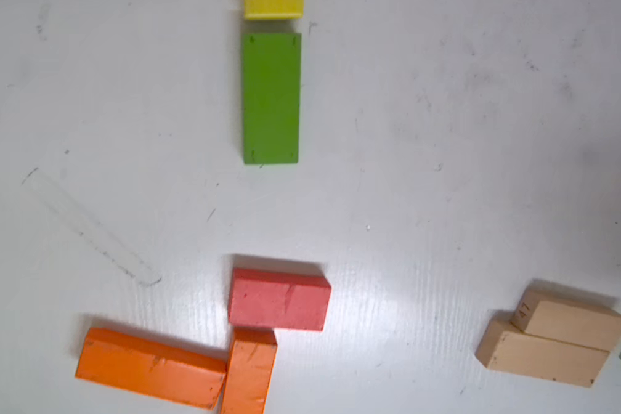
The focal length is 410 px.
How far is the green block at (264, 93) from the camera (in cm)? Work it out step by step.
Actual span ≈ 3.0 cm
Edges: (242, 93), (300, 93)
Span in the image = 300 − 242 = 58 px
Depth = focal length × actual span / span in the image = 410 × 3.0 / 58 = 21.2 cm
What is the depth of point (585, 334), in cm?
28.0
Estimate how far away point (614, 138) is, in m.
0.250
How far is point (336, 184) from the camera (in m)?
0.241
